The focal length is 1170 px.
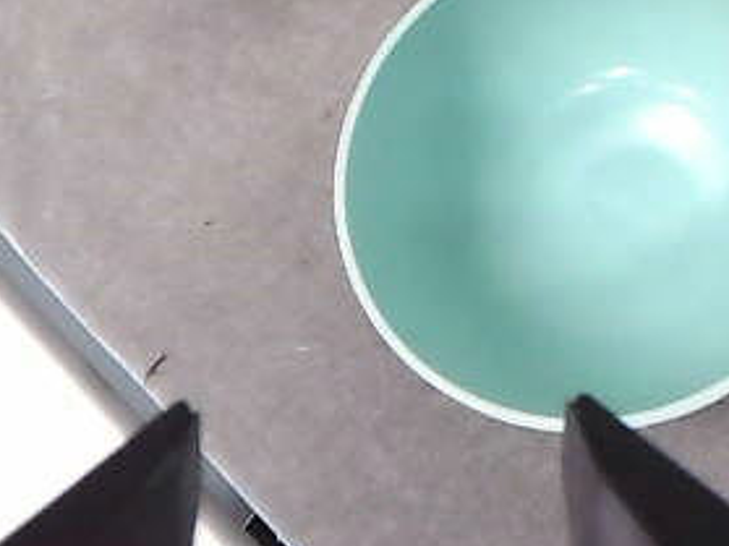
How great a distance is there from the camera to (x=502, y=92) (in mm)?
314

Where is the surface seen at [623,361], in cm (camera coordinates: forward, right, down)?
(28.8, 6.3, 2.1)

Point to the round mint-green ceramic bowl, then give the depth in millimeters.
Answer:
[604,168], 315 millimeters

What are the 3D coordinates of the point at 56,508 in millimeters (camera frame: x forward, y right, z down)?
(101, -26, 19)

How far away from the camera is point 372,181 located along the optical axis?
0.297 metres

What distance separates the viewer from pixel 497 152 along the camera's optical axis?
32.0 centimetres

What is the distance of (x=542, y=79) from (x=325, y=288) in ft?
0.284

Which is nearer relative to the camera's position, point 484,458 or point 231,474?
point 484,458

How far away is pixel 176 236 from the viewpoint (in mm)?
365

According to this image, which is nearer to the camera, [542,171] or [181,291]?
[542,171]

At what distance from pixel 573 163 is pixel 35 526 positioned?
242 mm

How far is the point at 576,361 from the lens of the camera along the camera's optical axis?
11.43 inches

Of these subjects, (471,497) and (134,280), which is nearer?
(471,497)

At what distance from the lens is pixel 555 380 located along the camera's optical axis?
28.0 cm

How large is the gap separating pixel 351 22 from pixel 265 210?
64 mm

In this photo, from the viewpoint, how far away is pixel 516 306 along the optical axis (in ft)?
1.014

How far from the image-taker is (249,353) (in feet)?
1.134

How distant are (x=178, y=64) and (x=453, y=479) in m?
0.161
